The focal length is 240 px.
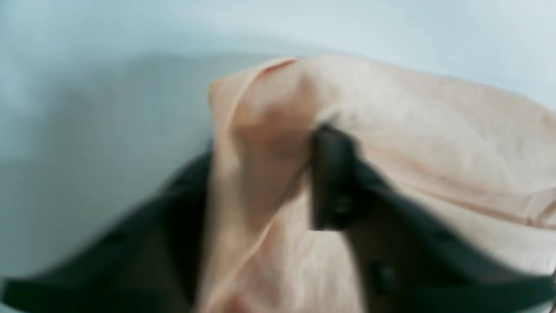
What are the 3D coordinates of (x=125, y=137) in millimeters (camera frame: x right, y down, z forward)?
(-66, -9, 98)

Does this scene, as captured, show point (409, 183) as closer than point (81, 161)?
No

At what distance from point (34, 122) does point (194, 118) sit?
58 millimetres

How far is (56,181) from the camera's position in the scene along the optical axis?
9.1 cm

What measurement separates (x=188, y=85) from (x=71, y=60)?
43 mm

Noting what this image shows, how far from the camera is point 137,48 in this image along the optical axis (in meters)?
0.098

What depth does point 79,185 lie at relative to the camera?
9.3 centimetres

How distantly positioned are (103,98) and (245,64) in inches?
2.41

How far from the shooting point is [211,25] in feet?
0.350

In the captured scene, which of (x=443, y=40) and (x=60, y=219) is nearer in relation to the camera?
(x=60, y=219)

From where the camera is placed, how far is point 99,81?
0.308ft

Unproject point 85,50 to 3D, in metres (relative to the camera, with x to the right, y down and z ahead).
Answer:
(-0.078, -0.043, 0.092)

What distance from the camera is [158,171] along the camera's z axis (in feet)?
0.337

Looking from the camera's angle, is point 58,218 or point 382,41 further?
point 382,41

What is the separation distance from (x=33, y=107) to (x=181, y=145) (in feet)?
0.177

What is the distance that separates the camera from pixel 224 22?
0.109 metres

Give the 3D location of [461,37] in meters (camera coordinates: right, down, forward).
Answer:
(0.118, -0.081, 0.154)

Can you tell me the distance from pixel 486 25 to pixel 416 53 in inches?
2.71

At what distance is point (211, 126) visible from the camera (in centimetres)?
10.7

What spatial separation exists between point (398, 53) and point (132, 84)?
14.2 centimetres

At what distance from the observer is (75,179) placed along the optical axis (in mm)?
93
